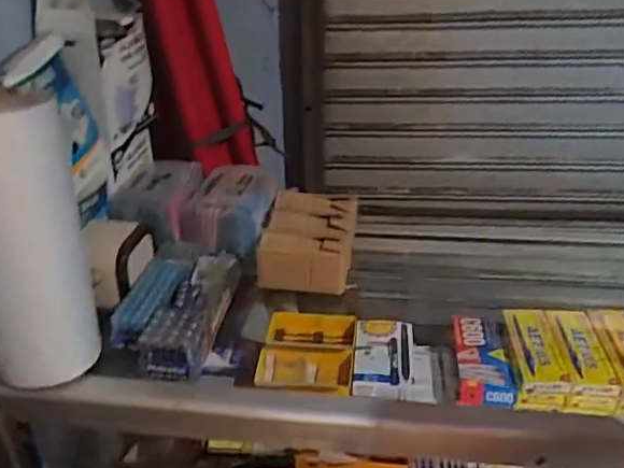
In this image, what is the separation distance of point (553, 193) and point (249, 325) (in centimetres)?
60.8

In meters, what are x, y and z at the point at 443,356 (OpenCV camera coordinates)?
(0.193, 0.180, 0.937)

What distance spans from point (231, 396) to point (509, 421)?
0.801ft

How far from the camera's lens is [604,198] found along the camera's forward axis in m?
1.166

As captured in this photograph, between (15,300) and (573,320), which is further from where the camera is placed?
(573,320)

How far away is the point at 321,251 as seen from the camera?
0.700 metres

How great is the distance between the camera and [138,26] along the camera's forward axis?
735 mm

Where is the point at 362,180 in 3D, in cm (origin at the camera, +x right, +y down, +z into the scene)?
(9.4, -10.1, 120.2)

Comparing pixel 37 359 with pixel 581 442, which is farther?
pixel 37 359

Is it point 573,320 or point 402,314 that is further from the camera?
point 402,314

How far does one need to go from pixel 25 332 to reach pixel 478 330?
58.5 cm

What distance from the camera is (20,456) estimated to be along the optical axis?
63.3cm

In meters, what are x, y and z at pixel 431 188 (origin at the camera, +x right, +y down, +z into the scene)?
(0.225, -0.085, 1.205)

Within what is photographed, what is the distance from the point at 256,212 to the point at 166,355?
0.231m

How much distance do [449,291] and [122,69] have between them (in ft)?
2.671

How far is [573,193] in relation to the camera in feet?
3.842

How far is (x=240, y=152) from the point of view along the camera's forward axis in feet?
3.305

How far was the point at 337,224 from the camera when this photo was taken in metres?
0.751

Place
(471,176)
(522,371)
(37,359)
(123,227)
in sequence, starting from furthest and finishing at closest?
(471,176)
(522,371)
(123,227)
(37,359)

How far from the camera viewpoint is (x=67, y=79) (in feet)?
2.231

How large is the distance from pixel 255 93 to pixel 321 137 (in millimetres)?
158

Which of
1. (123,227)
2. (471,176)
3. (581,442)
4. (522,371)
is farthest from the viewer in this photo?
(471,176)

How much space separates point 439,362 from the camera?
916 mm
